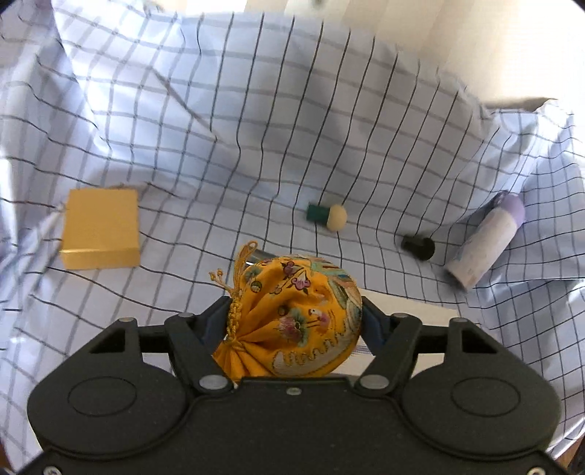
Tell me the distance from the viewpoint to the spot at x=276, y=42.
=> 23.2 cm
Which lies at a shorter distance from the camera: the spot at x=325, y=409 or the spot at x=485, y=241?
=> The spot at x=325, y=409
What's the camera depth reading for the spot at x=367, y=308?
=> 12.1 cm
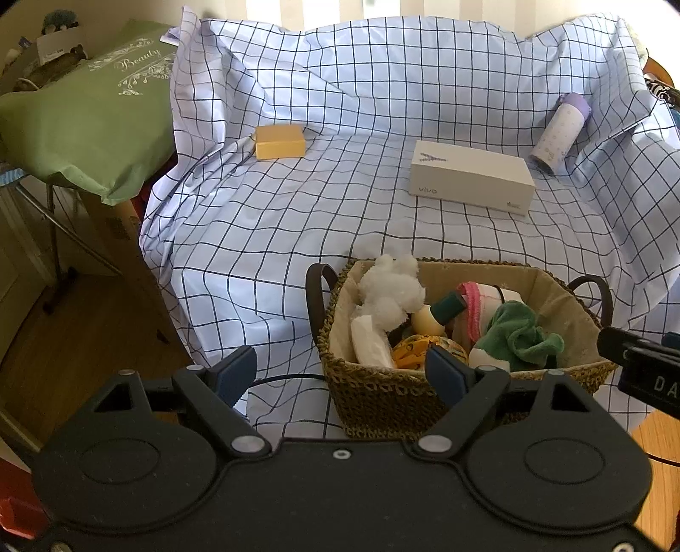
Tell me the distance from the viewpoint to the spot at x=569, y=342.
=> 22.3 cm
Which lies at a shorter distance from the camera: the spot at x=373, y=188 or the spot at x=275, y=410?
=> The spot at x=275, y=410
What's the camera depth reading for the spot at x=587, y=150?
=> 39.5 cm
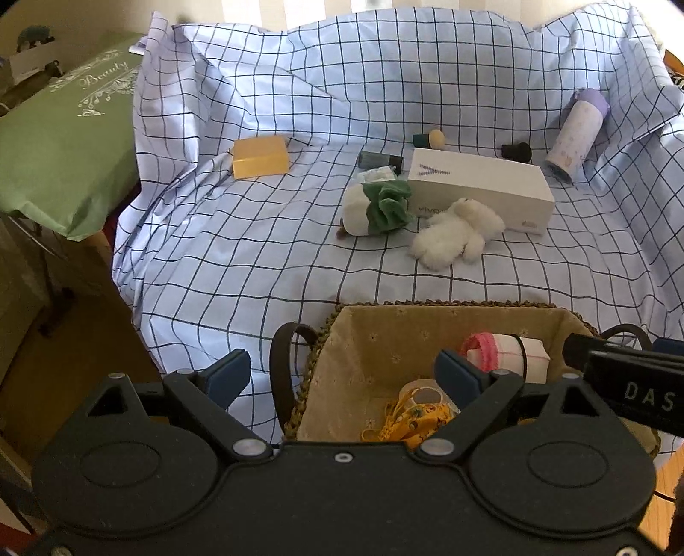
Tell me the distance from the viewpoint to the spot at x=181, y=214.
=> 38.1 cm
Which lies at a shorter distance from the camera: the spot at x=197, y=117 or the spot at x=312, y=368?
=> The spot at x=312, y=368
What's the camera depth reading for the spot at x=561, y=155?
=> 38.1 cm
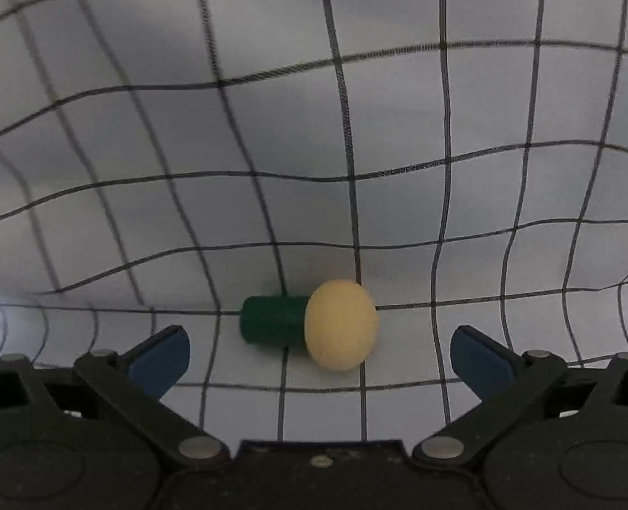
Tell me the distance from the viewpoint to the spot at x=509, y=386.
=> 7.2 cm
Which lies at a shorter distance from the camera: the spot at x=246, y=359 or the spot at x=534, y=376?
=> The spot at x=534, y=376
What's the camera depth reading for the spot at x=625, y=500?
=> 3.7 cm
